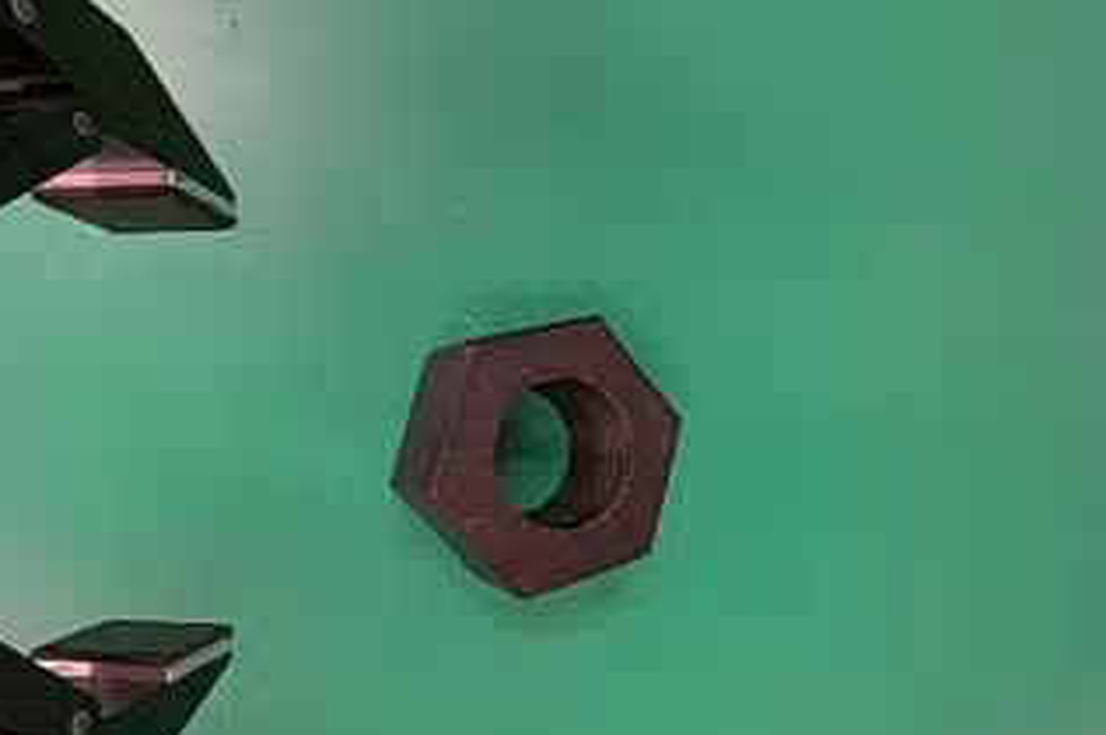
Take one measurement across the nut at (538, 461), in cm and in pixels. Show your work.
True size ~ 8.5 cm
Opposite edges: (497, 337), (578, 579)
Size in pixels = sqrt((578 - 497)**2 + (579 - 337)**2) = 255 px
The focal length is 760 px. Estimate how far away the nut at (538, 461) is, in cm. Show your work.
Distance from the camera = focal length * true size / size in pixels = 760 * 8.5 / 255 = 25.3 cm
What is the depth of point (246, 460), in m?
0.262
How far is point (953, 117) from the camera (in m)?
0.404
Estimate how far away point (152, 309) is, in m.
0.250
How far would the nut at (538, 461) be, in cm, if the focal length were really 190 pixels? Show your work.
Distance from the camera = focal length * true size / size in pixels = 190 * 8.5 / 255 = 6.3 cm
